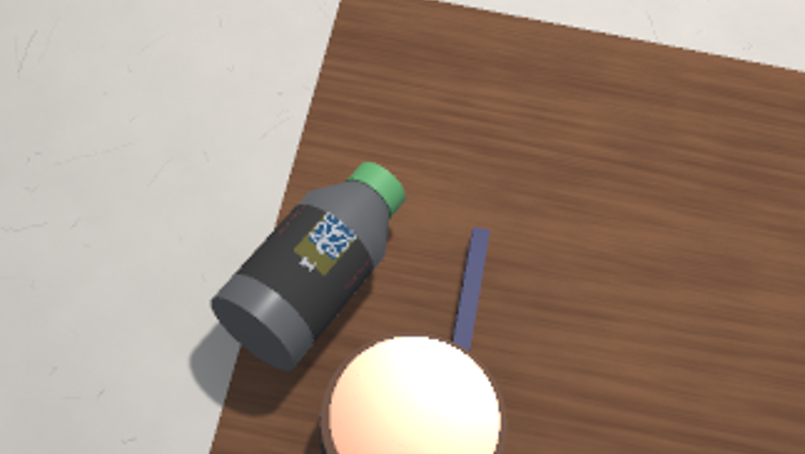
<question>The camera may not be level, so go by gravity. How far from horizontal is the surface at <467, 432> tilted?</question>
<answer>0°.</answer>
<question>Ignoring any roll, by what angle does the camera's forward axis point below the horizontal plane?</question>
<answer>60°.</answer>
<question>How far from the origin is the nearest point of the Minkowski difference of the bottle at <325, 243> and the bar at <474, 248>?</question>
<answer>1.5 in.</answer>
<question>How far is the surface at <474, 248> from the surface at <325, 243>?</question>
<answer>3.4 in.</answer>
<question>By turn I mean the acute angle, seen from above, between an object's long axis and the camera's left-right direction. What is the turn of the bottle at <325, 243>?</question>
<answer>55°.</answer>
